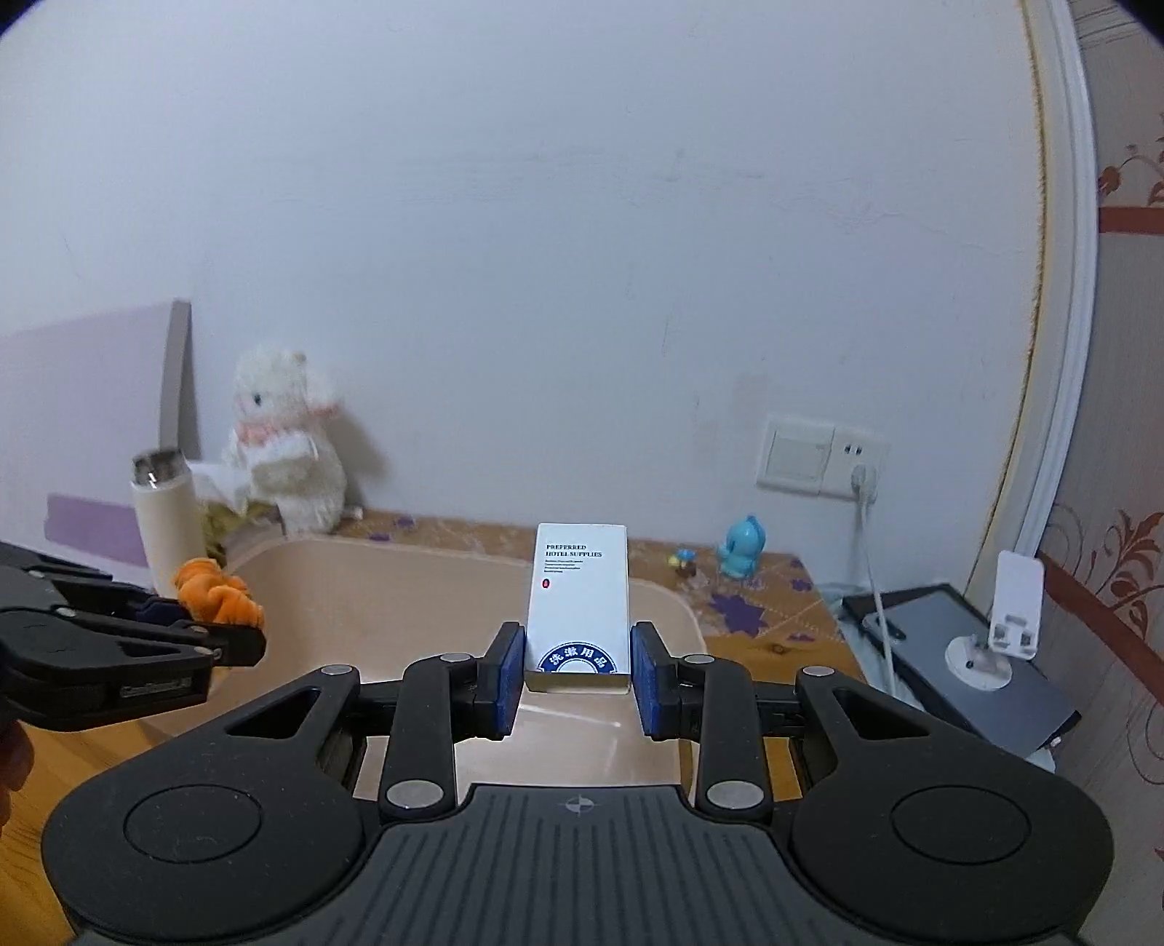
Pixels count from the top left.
> Does the white box near [580, 605] surpass 1 cm in width? (Y/N)
Y
> Depth-wise, the blue figurine near [746, 540] or the white box near [580, 605]: which comes first?
the white box
> What's the straight distance from the white box near [580, 605] over to the blue figurine near [746, 540]? Use cm.
approx. 49.3 cm
